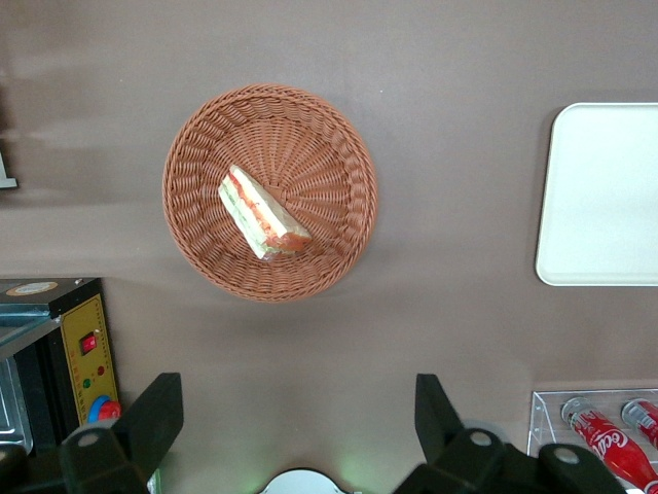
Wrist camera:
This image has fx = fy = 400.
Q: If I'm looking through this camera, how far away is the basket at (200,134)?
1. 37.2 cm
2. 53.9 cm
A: 2. 53.9 cm
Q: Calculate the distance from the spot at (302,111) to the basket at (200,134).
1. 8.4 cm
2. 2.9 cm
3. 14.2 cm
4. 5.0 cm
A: 3. 14.2 cm
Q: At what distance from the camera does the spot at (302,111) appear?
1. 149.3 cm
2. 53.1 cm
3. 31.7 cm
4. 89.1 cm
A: 2. 53.1 cm
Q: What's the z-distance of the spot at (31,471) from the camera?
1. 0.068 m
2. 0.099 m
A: 2. 0.099 m
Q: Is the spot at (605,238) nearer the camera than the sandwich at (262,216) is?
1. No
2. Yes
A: 1. No
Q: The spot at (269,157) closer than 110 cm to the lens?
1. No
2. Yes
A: 2. Yes
